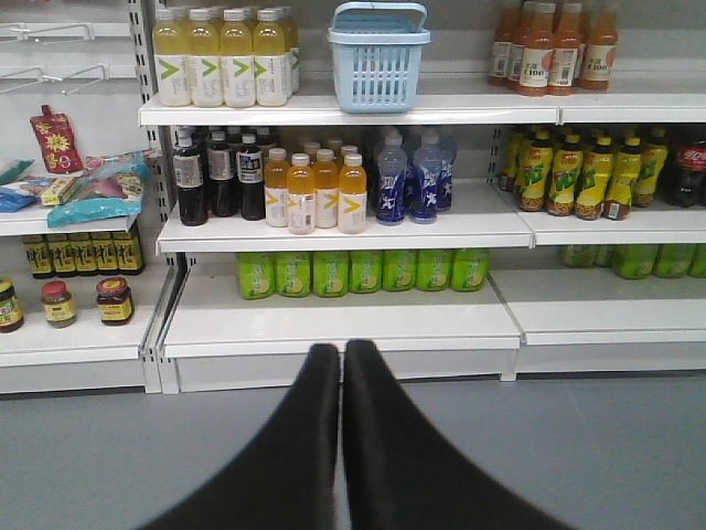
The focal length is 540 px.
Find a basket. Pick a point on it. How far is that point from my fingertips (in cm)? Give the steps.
Where the fingertips would meet: pixel (340, 380), depth ≈ 12.0 cm
Basket: pixel (378, 64), depth ≈ 107.0 cm
Forward = object depth − fingertip depth = 107.0 − 12.0 = 95.0 cm
Right of the fingertips ≈ 7.8 cm
Down from the fingertips ≈ -38.4 cm
Straight-line distance = √(forward² + right² + down²) = √(95.0² + 7.8² + (-38.4)²) = 102.8 cm
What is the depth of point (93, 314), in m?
1.418
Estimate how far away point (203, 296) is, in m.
1.511
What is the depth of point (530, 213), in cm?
142.1
